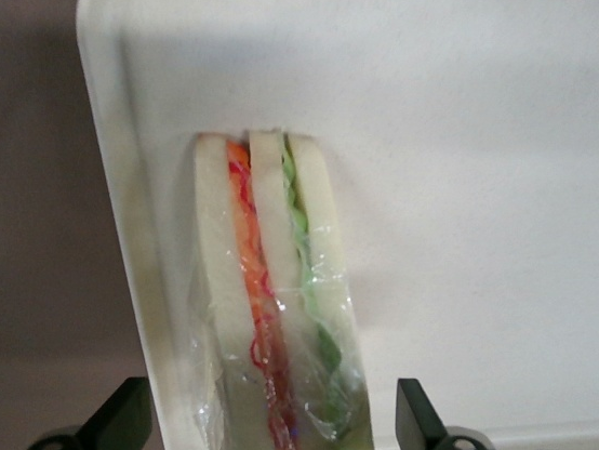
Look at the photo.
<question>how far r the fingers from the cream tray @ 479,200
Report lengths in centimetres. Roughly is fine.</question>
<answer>about 12 centimetres</answer>
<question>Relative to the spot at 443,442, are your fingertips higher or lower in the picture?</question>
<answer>higher</answer>
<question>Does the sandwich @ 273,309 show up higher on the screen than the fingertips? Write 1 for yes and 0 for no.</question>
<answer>1</answer>
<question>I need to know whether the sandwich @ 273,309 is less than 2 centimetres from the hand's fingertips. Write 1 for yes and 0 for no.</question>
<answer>0</answer>
